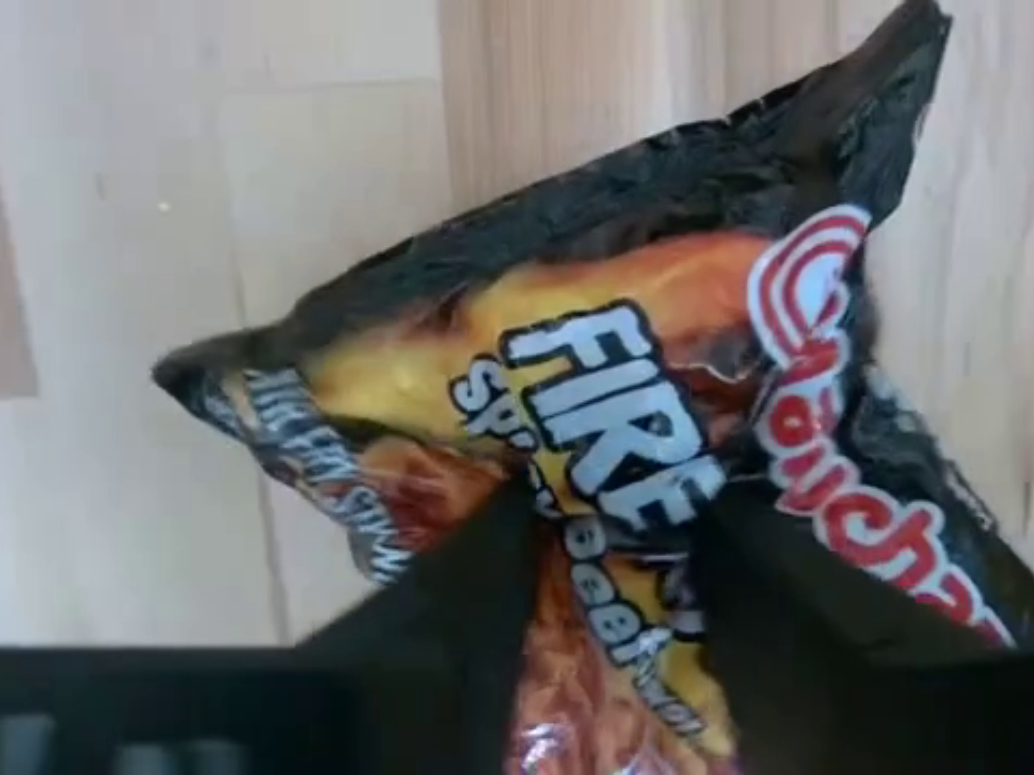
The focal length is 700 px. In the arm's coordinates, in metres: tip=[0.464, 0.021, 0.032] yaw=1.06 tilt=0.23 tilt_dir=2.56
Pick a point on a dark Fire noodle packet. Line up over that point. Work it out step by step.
Dark Fire noodle packet: pixel (664, 451)
Where the gripper would land: (615, 513)
Offset right in the picture ~ 0.004 m
Offset up in the picture ~ 0.013 m
Picture right, in the arm's axes = (cos(yaw), sin(yaw)) = (cos(1.06), sin(1.06)) = (0.489, 0.872)
Picture up, in the arm's axes = (-sin(yaw), cos(yaw)) = (-0.872, 0.489)
Move = offset right * picture right + offset up * picture up = 0.004 * (0.489, 0.872) + 0.013 * (-0.872, 0.489) = (-0.009, 0.010) m
Target = tip + move = (0.464, 0.021) + (-0.009, 0.010) = (0.455, 0.031) m
Distance to move = sqrt((-0.009)**2 + 0.010**2) = 0.013 m
Lined up already (within 0.02 m)? 0.013 < 0.02, so yes
